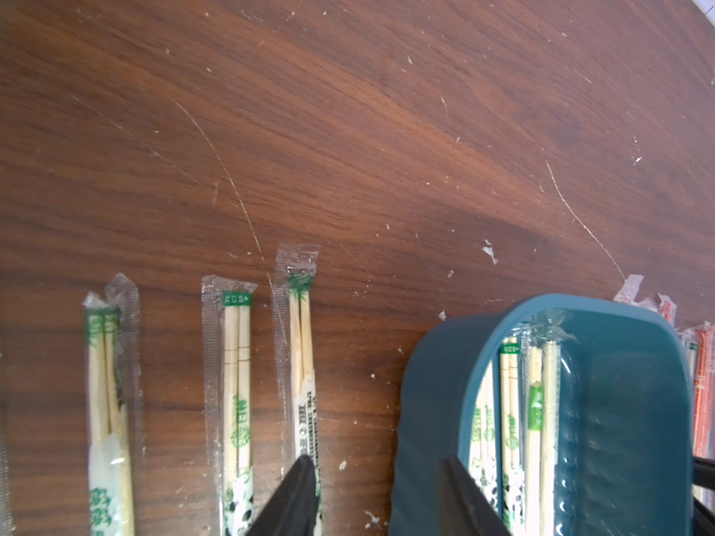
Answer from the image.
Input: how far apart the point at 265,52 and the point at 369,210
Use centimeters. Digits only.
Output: 8.3
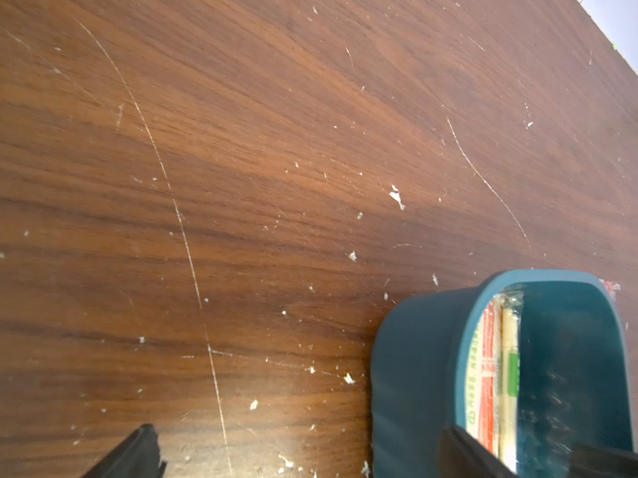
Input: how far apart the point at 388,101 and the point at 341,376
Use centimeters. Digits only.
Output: 17.0
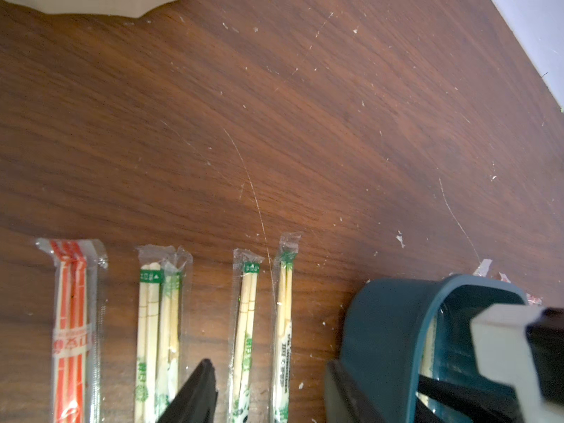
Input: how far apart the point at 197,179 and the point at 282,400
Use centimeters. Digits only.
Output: 14.4
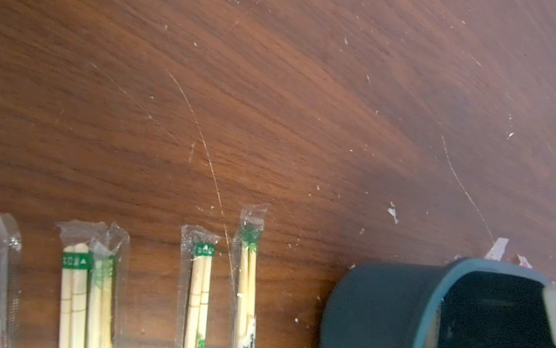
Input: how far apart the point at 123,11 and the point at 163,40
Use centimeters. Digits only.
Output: 2.0
